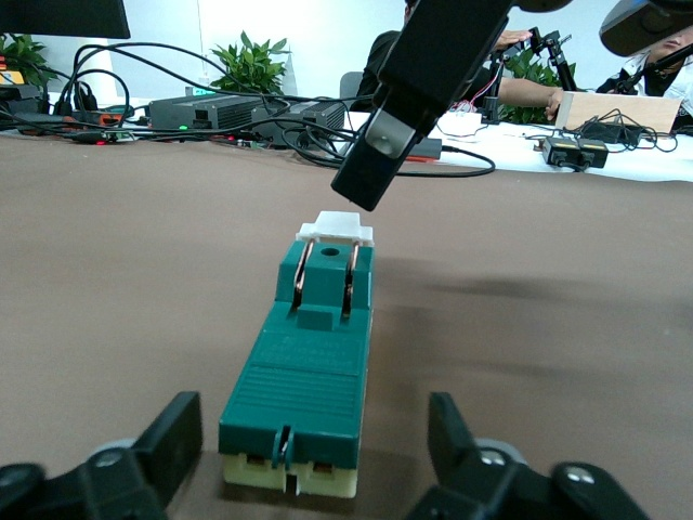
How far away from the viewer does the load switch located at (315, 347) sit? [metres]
0.160
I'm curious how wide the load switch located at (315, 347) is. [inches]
1.7
